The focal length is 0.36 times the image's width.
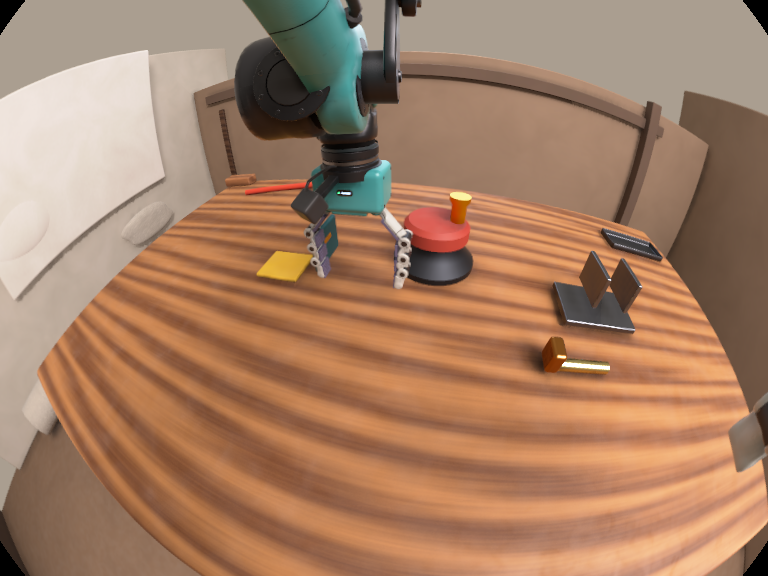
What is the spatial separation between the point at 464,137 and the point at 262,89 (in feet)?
5.953

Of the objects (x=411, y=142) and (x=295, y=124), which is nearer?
(x=295, y=124)

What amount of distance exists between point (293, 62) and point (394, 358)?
12.97 inches

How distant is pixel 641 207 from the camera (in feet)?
4.710

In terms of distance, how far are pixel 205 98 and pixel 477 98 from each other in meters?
2.180

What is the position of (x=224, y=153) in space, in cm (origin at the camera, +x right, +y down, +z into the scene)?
(-144.7, -122.0, 202.1)

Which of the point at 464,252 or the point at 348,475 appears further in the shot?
the point at 464,252

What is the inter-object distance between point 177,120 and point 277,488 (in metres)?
2.724

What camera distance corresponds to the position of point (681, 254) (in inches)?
54.51

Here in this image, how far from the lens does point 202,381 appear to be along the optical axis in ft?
1.028

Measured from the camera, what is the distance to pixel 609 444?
22.7 centimetres

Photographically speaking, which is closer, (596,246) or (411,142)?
(596,246)

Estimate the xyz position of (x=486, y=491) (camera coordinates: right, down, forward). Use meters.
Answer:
(0.105, 0.209, 0.217)

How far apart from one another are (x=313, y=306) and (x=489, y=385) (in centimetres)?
28.3

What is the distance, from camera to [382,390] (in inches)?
12.49

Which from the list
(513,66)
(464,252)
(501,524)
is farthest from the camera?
(513,66)

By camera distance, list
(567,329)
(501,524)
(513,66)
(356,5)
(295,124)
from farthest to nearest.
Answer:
(513,66)
(567,329)
(501,524)
(295,124)
(356,5)

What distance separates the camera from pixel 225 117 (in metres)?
1.781

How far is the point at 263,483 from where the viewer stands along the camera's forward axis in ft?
0.732

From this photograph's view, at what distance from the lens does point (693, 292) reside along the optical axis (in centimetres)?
121.8

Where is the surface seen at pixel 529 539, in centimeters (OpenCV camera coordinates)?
(14.6, 25.2, 16.7)

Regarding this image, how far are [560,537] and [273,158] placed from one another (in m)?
2.505

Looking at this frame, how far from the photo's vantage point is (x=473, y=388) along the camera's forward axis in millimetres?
314
